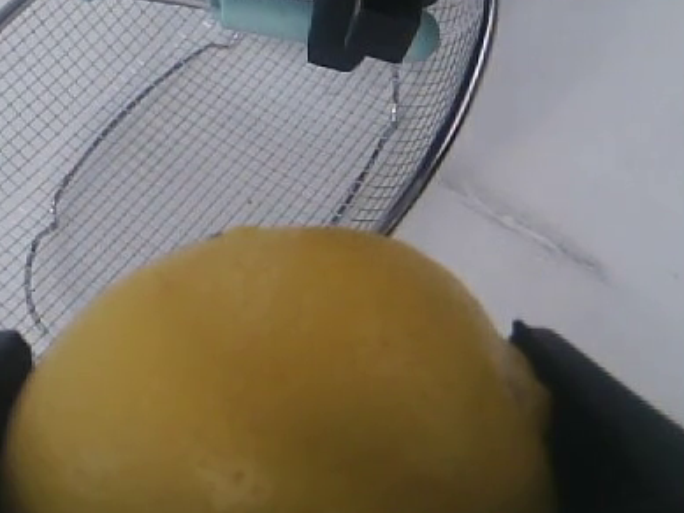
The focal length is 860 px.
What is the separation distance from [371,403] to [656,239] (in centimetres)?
29.5

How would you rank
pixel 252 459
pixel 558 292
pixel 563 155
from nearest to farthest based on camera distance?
pixel 252 459 → pixel 558 292 → pixel 563 155

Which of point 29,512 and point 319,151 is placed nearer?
point 29,512

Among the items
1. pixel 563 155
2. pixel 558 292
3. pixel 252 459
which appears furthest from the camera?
pixel 563 155

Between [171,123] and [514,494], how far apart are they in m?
0.348

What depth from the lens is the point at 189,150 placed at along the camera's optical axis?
403mm

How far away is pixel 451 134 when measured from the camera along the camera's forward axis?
31.4 cm

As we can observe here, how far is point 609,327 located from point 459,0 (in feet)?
0.469

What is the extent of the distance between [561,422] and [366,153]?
288 mm

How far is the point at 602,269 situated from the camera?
1.149 feet

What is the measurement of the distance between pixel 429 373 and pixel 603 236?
28.6cm

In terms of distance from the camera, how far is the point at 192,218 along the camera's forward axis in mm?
384

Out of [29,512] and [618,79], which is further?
[618,79]

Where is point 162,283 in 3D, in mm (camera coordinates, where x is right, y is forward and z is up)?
(-19, 92, -3)

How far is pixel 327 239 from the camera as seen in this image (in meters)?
0.097

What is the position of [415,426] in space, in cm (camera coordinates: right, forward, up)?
(0.7, 8.5, -1.6)

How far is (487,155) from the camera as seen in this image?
38.4cm

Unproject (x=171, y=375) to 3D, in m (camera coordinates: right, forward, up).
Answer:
(-0.016, 0.084, -0.011)

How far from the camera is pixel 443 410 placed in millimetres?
87

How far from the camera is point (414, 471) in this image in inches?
3.28

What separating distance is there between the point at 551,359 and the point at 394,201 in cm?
19.8

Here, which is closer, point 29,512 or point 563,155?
point 29,512

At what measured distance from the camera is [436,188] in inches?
14.91
